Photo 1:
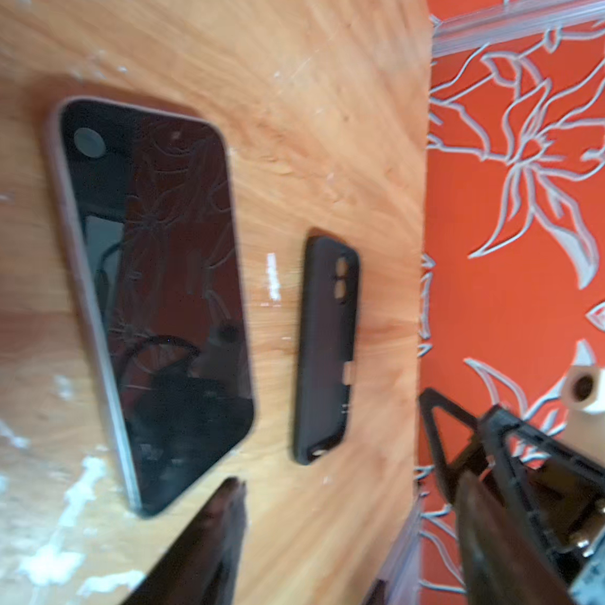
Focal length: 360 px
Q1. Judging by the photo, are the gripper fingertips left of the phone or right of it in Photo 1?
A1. Right.

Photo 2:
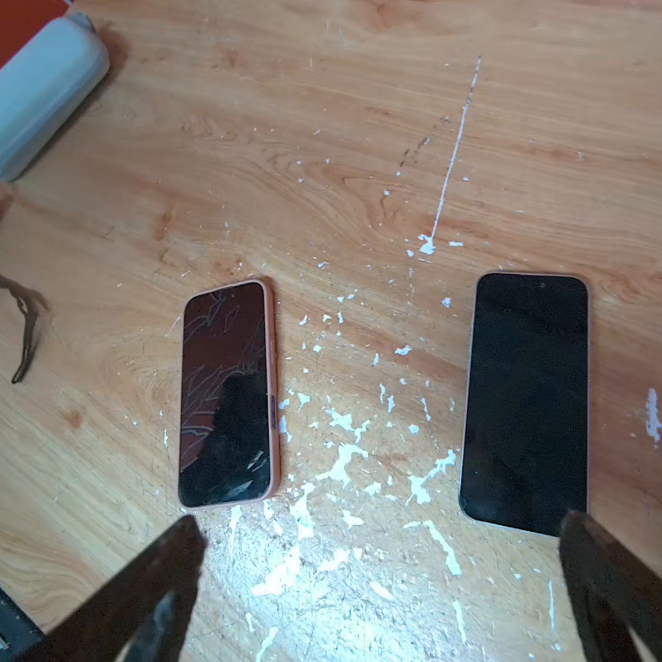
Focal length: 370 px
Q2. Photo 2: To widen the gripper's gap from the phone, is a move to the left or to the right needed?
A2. Left.

